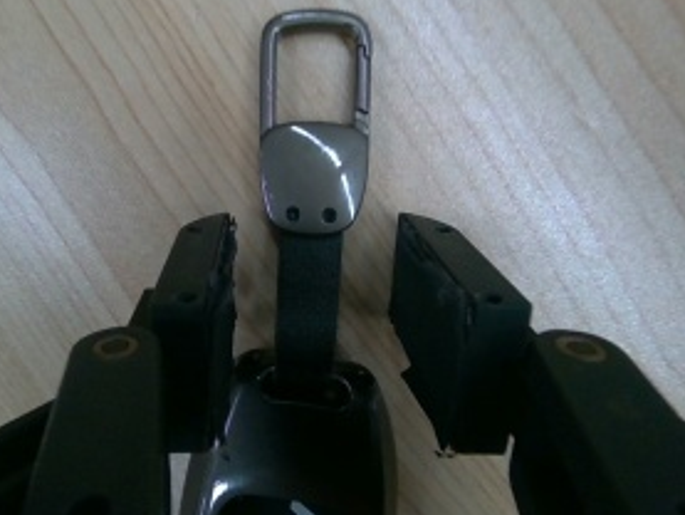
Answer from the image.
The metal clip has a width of 2.0 cm.
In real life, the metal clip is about 4.2 cm long.
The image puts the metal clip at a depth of 10.0 cm.
